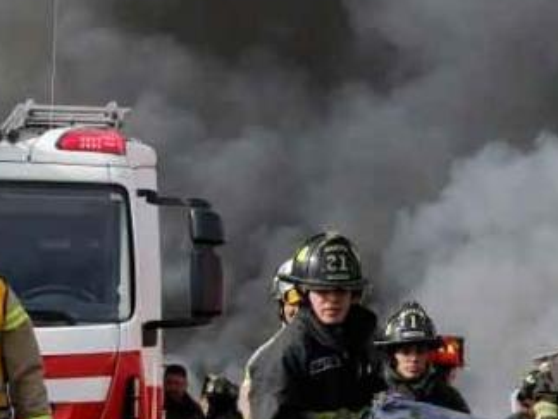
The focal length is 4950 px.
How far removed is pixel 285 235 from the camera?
1909 inches

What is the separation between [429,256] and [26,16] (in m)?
4.60

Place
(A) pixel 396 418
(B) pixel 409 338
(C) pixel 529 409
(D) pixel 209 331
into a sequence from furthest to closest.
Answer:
(D) pixel 209 331
(C) pixel 529 409
(B) pixel 409 338
(A) pixel 396 418

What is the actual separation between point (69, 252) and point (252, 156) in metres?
29.4

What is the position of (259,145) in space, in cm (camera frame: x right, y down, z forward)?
(-20, -64, 4959)

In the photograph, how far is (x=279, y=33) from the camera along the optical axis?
51569 millimetres

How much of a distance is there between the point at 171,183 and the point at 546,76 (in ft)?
18.9

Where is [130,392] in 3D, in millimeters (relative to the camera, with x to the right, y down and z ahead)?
(-584, 716, 19444)

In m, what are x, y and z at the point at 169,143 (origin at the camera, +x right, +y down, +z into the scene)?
(-1.06, -0.63, 48.05)

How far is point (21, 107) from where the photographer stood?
2159cm

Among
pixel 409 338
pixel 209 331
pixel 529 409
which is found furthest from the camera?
pixel 209 331

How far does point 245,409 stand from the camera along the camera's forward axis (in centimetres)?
1692

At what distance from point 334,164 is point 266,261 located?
8.95ft

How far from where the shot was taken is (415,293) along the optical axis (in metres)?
47.4

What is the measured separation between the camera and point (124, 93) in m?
49.0

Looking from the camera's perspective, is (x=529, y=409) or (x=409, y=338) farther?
(x=529, y=409)

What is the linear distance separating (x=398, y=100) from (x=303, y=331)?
36.8 meters

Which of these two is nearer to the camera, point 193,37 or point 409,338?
point 409,338

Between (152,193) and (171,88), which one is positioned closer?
(152,193)

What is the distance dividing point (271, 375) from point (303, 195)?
3492cm

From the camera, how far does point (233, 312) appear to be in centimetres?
4611

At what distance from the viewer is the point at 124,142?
20.3m

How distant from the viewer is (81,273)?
19776 millimetres
